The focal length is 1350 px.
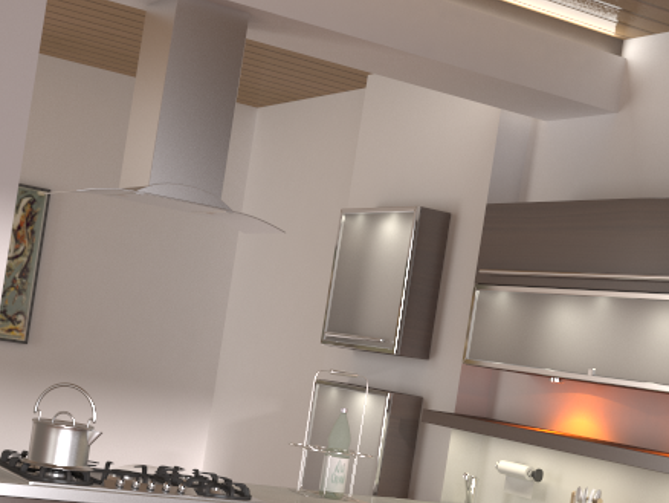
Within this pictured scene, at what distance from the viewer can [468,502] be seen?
16.6 feet

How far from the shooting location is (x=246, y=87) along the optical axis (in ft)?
23.0

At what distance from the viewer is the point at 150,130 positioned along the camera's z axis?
421cm

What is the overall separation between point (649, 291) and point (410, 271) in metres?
1.36

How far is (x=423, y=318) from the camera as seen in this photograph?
5459 millimetres

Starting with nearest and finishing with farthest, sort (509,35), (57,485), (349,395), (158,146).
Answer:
(57,485)
(158,146)
(509,35)
(349,395)

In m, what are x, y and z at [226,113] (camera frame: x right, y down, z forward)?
(-0.34, -0.43, 4.29)

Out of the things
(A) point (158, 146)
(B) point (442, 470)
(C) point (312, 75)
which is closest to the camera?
(A) point (158, 146)

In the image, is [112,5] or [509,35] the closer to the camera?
[509,35]

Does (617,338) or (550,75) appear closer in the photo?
(617,338)

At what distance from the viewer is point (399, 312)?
541 cm

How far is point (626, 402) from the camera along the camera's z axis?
4681mm

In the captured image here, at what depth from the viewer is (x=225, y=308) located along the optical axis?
7.46 meters

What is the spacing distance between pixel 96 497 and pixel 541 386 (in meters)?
1.89

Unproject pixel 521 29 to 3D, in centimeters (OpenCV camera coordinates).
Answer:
(64, -76, 477)

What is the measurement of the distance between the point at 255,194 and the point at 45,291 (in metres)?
1.27

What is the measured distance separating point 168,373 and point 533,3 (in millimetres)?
3352

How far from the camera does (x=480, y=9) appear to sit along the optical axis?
472 cm

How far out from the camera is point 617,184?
493 cm

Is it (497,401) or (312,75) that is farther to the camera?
(312,75)

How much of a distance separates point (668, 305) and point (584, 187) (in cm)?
100

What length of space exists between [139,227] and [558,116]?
2756mm

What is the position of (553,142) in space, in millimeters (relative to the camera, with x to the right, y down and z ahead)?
(839, -412, 5281)
